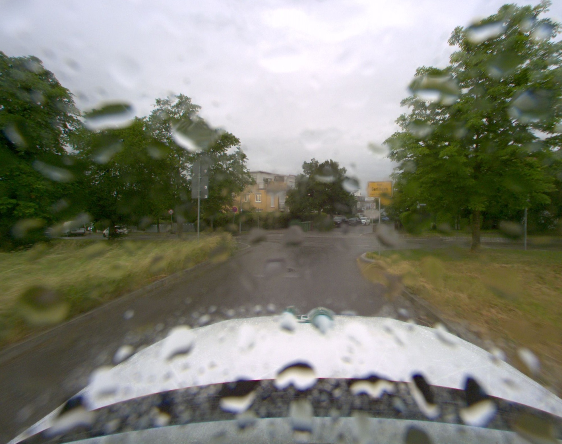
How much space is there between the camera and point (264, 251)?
1322cm

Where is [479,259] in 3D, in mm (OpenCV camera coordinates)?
(6850, 1277, 8994)

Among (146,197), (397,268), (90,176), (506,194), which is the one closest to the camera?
(397,268)

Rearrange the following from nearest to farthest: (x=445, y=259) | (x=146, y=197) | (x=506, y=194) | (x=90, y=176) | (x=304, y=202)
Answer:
(x=445, y=259)
(x=506, y=194)
(x=90, y=176)
(x=146, y=197)
(x=304, y=202)

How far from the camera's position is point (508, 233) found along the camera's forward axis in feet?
74.2

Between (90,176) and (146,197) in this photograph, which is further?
(146,197)

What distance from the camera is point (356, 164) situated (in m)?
10.7

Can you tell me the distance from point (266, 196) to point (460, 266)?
34.6 metres

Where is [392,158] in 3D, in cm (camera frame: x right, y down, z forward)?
(515, -289, 1215)

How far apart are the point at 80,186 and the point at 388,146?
19889 millimetres

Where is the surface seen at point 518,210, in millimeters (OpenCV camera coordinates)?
(21011, -946, 22616)

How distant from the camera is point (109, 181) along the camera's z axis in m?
21.3

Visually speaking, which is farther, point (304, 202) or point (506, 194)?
point (304, 202)

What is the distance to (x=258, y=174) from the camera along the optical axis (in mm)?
44509

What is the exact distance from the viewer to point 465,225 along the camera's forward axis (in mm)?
25227

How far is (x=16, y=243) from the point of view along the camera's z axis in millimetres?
16956

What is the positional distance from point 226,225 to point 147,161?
56.8ft

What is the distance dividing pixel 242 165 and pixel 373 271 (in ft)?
53.5

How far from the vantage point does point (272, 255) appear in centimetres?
1133

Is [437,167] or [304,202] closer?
[437,167]

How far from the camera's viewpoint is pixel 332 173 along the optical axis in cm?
3372

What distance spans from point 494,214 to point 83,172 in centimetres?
3527

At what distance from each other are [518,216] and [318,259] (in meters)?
24.3
